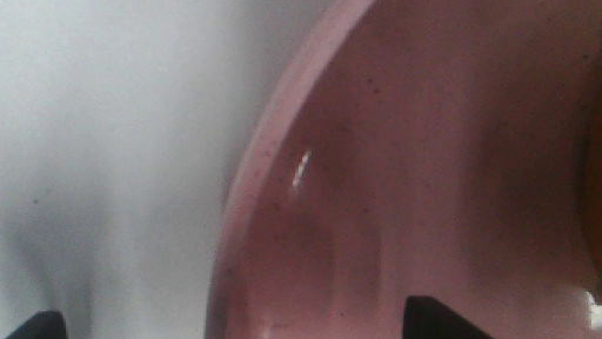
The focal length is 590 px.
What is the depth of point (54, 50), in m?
0.112
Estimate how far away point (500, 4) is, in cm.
11.6
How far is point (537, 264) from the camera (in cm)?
13.9
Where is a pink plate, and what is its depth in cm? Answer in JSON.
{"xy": [401, 167], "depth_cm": 12.4}
